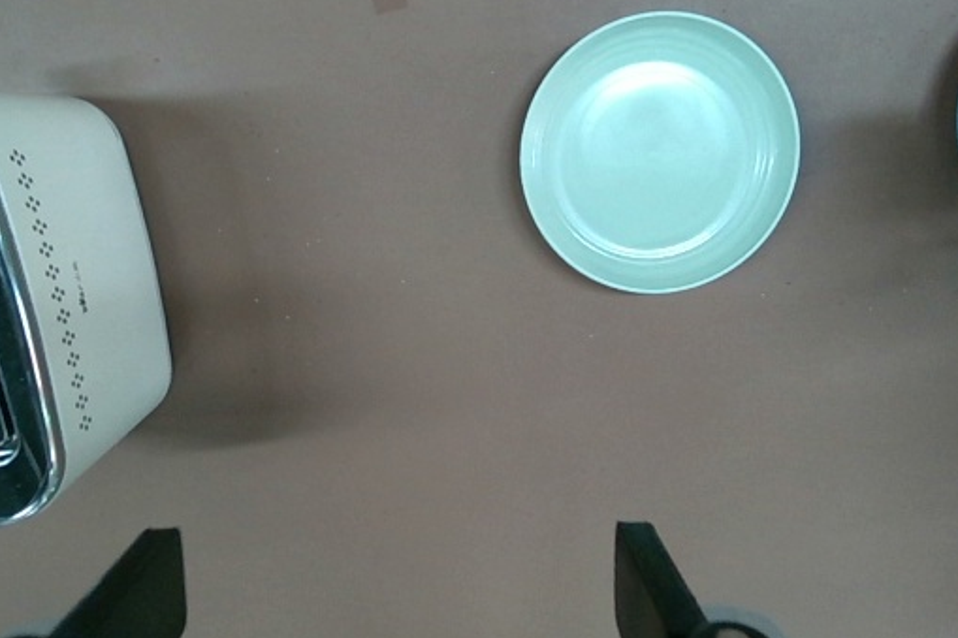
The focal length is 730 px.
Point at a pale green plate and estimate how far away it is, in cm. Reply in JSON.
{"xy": [661, 151], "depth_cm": 53.2}
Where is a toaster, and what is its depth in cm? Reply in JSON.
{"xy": [89, 296], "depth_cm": 44.6}
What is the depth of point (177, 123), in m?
0.539
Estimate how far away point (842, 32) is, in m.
0.520
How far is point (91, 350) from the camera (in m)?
0.441
